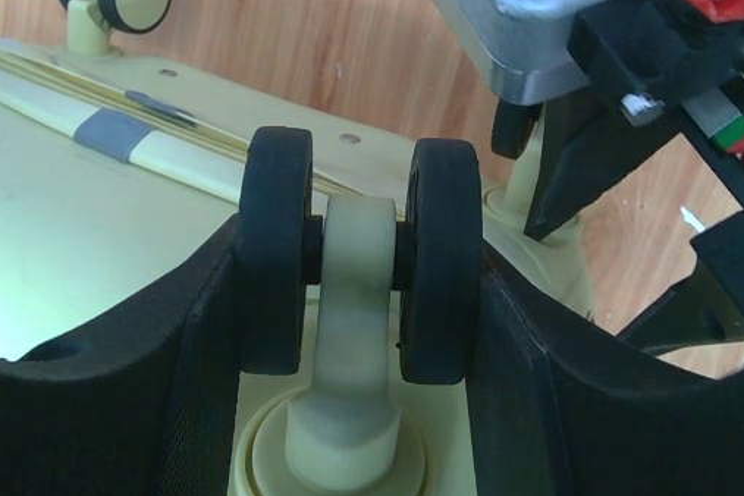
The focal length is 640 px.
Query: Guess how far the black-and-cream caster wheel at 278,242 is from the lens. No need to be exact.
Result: 5 inches
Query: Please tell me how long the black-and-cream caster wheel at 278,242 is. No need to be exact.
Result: 2 inches
